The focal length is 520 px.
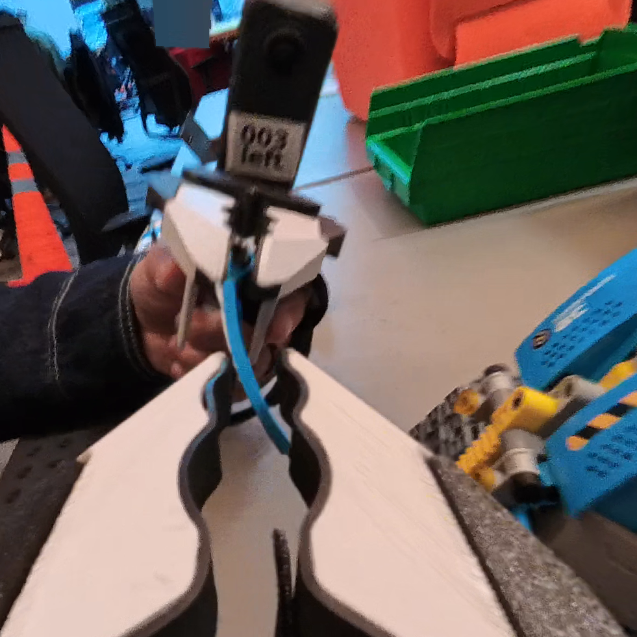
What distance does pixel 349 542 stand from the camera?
74 millimetres

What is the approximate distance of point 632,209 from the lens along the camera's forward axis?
533mm

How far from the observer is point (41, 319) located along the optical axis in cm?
35.8

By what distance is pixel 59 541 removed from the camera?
0.070m

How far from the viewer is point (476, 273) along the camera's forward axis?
48.4 centimetres

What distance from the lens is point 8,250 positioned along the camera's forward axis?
3271mm

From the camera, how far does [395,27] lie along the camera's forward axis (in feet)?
2.387

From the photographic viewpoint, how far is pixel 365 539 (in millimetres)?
75
